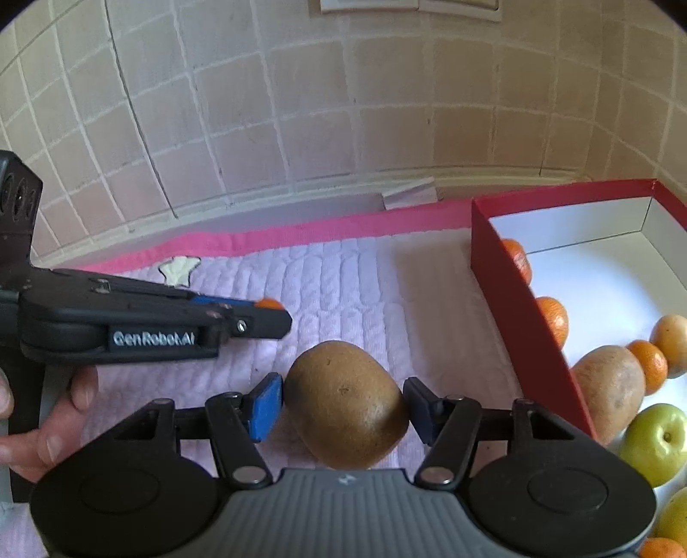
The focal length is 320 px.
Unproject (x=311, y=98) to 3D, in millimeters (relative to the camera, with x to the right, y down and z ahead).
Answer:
(-33, -195, 261)

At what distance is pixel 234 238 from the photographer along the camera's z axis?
0.320m

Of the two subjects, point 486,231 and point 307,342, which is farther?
point 307,342

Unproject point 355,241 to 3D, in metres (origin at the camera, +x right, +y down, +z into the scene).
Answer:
(0.010, -0.057, 0.294)

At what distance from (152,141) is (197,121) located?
0.195ft

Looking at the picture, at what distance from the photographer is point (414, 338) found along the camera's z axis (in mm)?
217

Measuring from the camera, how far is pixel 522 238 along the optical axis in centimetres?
23.6

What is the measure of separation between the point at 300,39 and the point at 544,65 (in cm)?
25.4

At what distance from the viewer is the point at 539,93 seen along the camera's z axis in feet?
0.806

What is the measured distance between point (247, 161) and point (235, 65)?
10.7cm

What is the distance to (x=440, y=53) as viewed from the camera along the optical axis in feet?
0.741

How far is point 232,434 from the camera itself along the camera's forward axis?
2.74 inches

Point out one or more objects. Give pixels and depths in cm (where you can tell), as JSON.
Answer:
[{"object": "brown pear-like fruit", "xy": [609, 391], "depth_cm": 11.4}, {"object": "brown kiwi", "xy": [346, 402], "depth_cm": 12.4}, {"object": "tiled wall", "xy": [299, 128], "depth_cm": 28.5}, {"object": "tomato", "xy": [271, 304]}, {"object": "red box", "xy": [516, 282], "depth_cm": 16.6}, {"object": "green apple", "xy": [656, 443]}]

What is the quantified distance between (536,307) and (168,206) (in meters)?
0.382

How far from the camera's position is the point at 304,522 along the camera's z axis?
4.4cm

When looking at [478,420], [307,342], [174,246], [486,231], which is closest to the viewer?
[478,420]

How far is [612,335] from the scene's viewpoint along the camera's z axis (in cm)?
17.8

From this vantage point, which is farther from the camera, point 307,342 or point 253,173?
point 253,173
